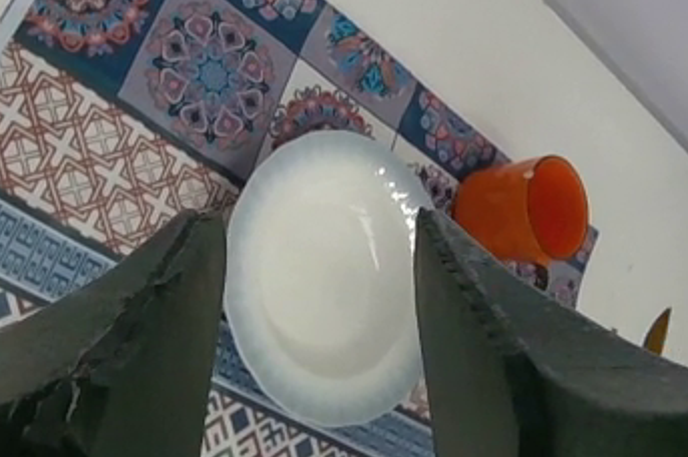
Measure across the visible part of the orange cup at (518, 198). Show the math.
Actual size ≈ 8.4 cm
Edges: (511, 163), (531, 261)
Size in pixels = √((531 − 511)² + (261 − 163)²) = 100 px
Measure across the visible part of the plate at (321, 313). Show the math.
Actual size ≈ 20.3 cm
Edges: (319, 423), (333, 133)
Size in pixels = √((333 − 319)² + (423 − 133)²) = 290 px
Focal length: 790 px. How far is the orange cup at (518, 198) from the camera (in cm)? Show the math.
Depth = focal length × actual size ÷ size in pixels = 790 × 8.4 ÷ 100 = 66.4 cm
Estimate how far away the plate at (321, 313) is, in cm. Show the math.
Depth = focal length × actual size ÷ size in pixels = 790 × 20.3 ÷ 290 = 55.3 cm
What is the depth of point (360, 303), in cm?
60.7
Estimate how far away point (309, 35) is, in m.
0.632
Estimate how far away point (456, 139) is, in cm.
72.1
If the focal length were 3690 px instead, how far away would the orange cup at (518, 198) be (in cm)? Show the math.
Depth = focal length × actual size ÷ size in pixels = 3690 × 8.4 ÷ 100 = 310.0 cm
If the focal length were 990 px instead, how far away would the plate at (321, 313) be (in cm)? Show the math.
Depth = focal length × actual size ÷ size in pixels = 990 × 20.3 ÷ 290 = 69.3 cm
